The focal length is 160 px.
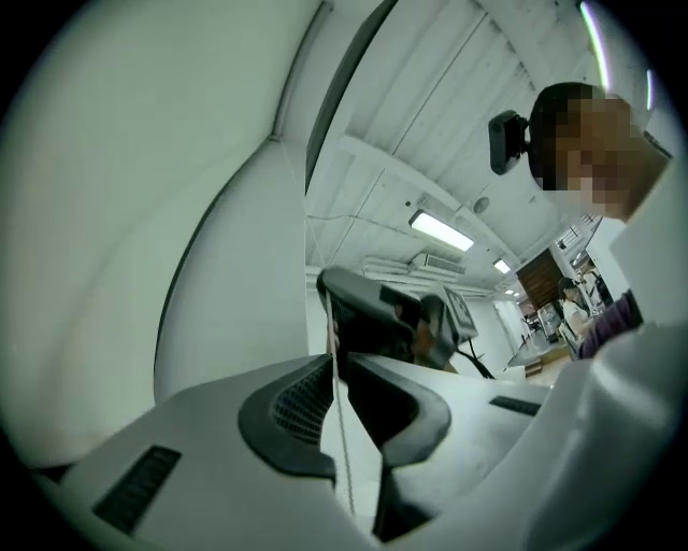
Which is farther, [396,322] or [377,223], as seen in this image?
[377,223]

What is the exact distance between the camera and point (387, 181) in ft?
4.82

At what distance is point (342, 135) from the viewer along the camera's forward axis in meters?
0.90

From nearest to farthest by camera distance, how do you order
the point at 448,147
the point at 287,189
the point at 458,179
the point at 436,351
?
the point at 436,351 → the point at 287,189 → the point at 448,147 → the point at 458,179

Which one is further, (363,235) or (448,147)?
(363,235)

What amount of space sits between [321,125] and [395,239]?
161.0cm

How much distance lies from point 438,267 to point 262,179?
270.0 cm

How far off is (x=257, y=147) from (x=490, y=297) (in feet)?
21.76

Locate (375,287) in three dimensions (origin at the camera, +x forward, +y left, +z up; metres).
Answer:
(0.164, -0.031, -0.014)

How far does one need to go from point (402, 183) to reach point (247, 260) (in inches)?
67.27

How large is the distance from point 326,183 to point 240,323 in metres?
1.51

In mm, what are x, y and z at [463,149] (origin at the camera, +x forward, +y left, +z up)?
(1166, -1191, 1263)

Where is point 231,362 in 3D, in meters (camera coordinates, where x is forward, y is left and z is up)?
(0.193, 0.167, -0.129)

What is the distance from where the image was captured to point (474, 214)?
165.2cm

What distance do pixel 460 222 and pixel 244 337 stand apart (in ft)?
8.59

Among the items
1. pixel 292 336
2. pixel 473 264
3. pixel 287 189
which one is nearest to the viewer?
pixel 292 336

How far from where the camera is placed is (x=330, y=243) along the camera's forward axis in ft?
6.81

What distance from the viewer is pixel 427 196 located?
1645 mm

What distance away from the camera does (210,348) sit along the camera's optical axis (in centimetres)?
18.8

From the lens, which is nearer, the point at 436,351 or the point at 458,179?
the point at 436,351

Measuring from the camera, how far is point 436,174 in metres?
1.42

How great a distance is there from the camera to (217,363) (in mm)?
182

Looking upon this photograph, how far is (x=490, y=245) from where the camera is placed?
2508 mm
